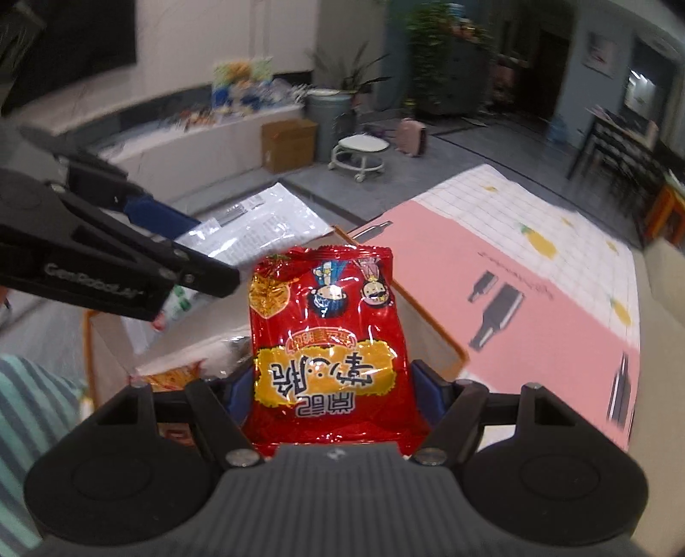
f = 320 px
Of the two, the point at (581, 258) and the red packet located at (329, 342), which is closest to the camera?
The red packet located at (329, 342)

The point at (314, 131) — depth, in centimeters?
156.4 cm

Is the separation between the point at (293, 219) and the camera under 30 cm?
Yes

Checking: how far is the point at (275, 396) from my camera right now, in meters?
0.114 m

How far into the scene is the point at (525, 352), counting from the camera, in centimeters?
39.4 cm

